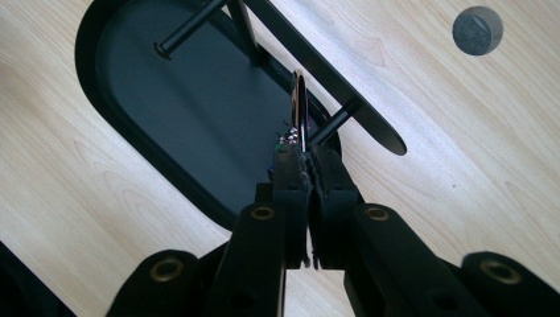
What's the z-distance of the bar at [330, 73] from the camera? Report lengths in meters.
0.100m

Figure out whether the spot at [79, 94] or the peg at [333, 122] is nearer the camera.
The peg at [333, 122]

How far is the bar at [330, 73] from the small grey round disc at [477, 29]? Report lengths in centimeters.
28.6cm

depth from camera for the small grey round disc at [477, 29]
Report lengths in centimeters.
29.2cm

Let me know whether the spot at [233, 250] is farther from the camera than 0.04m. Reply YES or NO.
YES

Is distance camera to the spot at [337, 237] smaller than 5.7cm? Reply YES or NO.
NO

